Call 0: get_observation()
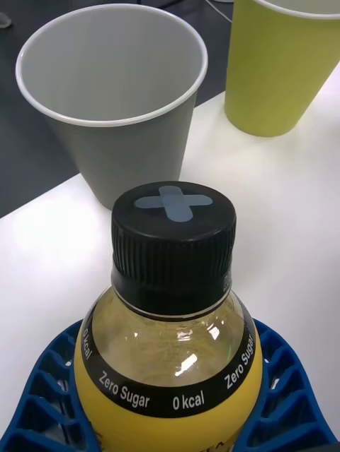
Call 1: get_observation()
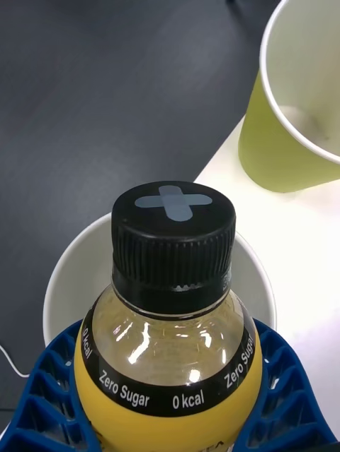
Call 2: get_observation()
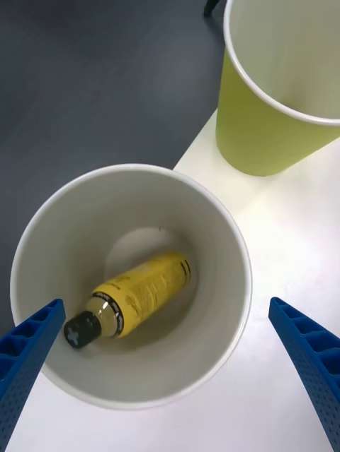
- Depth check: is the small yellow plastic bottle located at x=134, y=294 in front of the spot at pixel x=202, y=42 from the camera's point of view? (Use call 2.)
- yes
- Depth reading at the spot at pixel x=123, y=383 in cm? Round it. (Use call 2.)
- Close to 25cm.
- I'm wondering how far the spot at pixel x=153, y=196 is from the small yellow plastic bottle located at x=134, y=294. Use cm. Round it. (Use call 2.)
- Roughly 11cm in a straight line.
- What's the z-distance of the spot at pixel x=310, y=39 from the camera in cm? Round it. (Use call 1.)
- Roughly 33cm.
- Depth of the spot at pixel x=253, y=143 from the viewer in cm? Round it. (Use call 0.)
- Depth: 54cm.
